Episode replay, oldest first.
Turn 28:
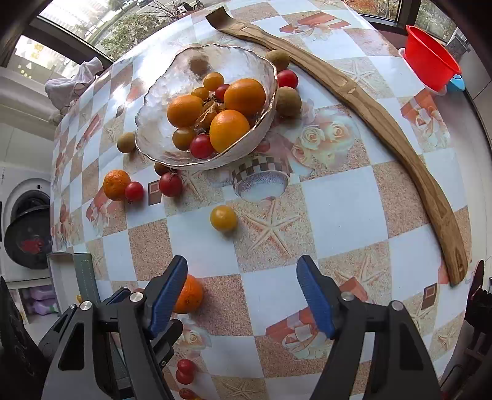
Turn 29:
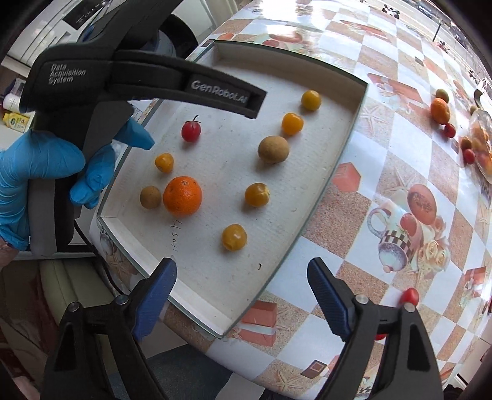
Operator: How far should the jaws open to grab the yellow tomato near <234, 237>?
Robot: About 0.023 m
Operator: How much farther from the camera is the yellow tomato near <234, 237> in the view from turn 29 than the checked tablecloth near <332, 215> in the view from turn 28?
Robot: 0.025 m
